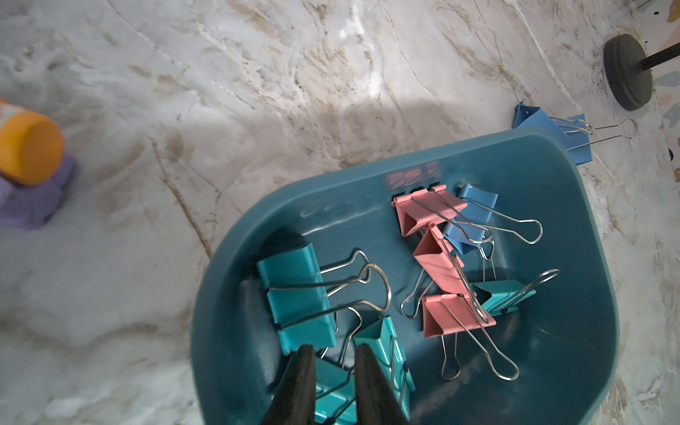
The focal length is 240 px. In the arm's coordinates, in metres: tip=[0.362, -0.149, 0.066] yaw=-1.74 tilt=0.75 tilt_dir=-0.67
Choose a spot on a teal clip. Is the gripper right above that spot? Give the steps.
Teal clip: at (330, 389)
Spot straight below the gripper: (313, 334)
Gap right in the picture ≈ 0.013 m
Gap up in the picture ≈ -0.030 m
Picture right, in the arm's axes = (cos(yaw), sin(yaw)) = (cos(-1.74), sin(-1.74)) = (-0.168, -0.986)
Picture up, in the arm's axes = (-sin(yaw), cos(yaw)) = (0.986, -0.168)
Move = gap right * picture right + gap up * picture up = 0.013 * (-0.168, -0.986) + (-0.030) * (0.986, -0.168) = (-0.032, -0.008) m
Goal = tip + move = (0.362, -0.149) + (-0.032, -0.008) = (0.330, -0.157) m
Length of the move = sqrt((-0.032)^2 + (-0.008)^2) = 0.033 m
Lined up (within 0.02 m)? 0.033 >= 0.02, so no
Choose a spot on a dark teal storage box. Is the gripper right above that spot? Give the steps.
Dark teal storage box: at (551, 349)
Spot straight below the gripper: (313, 334)
Gap right in the picture ≈ 0.194 m
Gap up in the picture ≈ -0.030 m
Picture right, in the arm's axes = (cos(yaw), sin(yaw)) = (cos(-1.74), sin(-1.74)) = (-0.168, -0.986)
Picture up, in the arm's axes = (-sin(yaw), cos(yaw)) = (0.986, -0.168)
Move = gap right * picture right + gap up * picture up = 0.194 * (-0.168, -0.986) + (-0.030) * (0.986, -0.168) = (-0.062, -0.186) m
Goal = tip + move = (0.362, -0.149) + (-0.062, -0.186) = (0.300, -0.335) m
Length of the move = sqrt((-0.062)^2 + (-0.186)^2) = 0.196 m
Lined up (within 0.02 m)? 0.196 >= 0.02, so no
